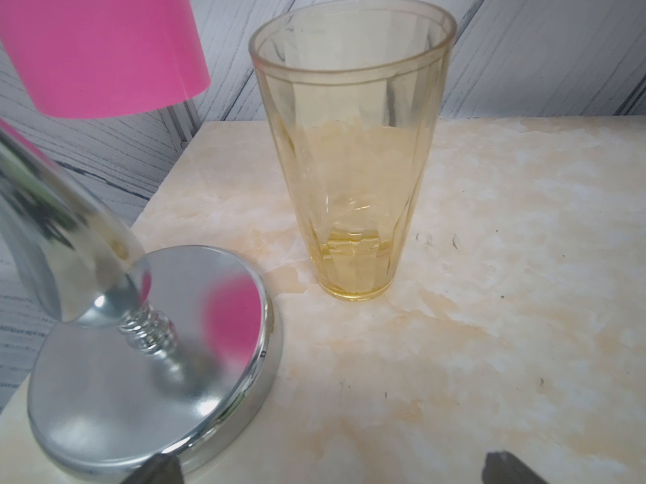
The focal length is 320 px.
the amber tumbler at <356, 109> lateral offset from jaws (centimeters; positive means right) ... 1.4
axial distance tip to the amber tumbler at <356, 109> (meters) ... 0.068
